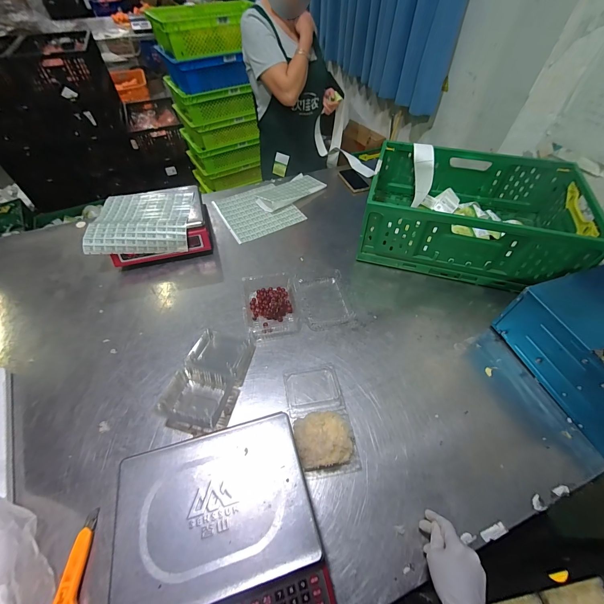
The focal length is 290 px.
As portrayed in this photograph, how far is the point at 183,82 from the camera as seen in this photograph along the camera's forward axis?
1467 mm

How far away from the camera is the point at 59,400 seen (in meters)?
0.651

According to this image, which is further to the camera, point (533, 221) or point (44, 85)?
point (44, 85)

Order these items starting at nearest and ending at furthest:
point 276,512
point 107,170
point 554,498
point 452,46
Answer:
point 276,512 < point 554,498 < point 452,46 < point 107,170

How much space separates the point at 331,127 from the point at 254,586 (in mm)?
1519

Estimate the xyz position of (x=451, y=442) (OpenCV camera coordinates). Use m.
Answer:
(0.316, 0.297, 0.601)

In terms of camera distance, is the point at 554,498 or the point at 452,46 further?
the point at 452,46

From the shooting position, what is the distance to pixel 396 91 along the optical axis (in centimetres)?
177.9

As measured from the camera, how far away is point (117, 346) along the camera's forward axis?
72.6cm

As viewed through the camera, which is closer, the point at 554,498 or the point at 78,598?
the point at 78,598

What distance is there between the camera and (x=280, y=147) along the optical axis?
128.6 cm

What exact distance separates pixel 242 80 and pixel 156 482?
1890mm

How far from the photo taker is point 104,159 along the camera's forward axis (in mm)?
1884

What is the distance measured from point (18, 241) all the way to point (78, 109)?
1270 mm

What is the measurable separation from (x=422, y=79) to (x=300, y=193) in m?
1.197

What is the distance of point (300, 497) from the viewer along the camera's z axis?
459mm

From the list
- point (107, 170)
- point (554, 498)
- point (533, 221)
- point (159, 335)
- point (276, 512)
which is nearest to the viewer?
point (276, 512)

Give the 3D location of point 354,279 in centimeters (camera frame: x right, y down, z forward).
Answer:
(16.5, -6.9, 88.9)

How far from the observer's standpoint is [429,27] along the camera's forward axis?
1471mm

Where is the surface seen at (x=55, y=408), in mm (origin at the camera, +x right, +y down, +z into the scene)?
(-553, 238, 640)

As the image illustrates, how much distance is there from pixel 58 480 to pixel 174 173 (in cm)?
207.1

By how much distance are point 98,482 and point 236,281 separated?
22.33 inches

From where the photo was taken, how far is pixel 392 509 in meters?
0.534
